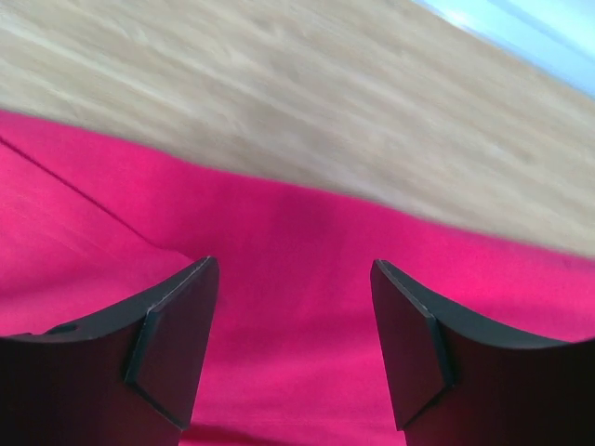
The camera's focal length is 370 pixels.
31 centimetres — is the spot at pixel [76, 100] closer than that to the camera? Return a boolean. True
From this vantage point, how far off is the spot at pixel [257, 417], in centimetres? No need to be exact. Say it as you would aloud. Eighteen centimetres.
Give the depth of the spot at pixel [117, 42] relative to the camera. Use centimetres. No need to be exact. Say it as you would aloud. Seventeen centimetres.
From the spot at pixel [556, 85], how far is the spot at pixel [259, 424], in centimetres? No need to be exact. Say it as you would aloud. Twenty-five centimetres.
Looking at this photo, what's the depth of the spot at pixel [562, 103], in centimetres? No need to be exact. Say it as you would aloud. Twenty-one centimetres.
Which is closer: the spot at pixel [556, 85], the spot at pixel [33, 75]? The spot at pixel [33, 75].
